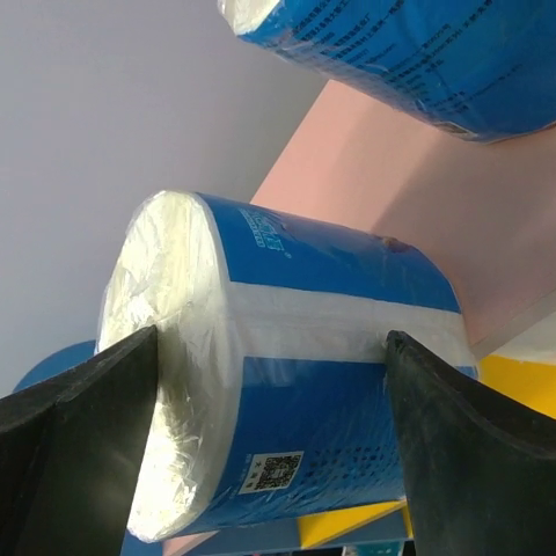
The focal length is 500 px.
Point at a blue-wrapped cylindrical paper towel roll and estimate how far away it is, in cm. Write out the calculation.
Location: (313, 291)
Endpoints: (259, 207), (310, 512)
Size in pixels = sqrt((310 - 259)^2 + (512 - 207)^2) = 309 px
Actual size: about 9.1 cm
Depth = focal length * actual size / size in pixels = 500 * 9.1 / 309 = 14.7 cm
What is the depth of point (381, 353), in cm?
14.6
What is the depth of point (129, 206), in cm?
42.9
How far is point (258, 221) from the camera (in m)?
0.147
